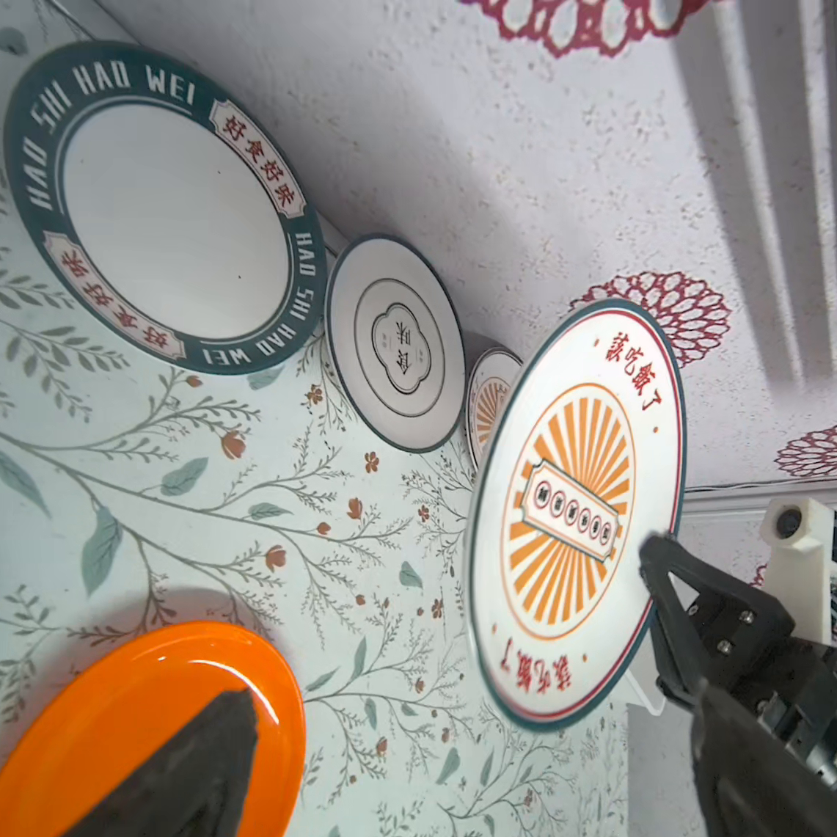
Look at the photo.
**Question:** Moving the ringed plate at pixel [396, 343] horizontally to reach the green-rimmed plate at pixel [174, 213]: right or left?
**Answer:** left

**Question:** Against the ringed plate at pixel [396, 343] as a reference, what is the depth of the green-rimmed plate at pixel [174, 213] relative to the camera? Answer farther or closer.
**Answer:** closer

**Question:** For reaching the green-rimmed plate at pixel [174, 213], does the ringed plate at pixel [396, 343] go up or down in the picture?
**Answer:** up

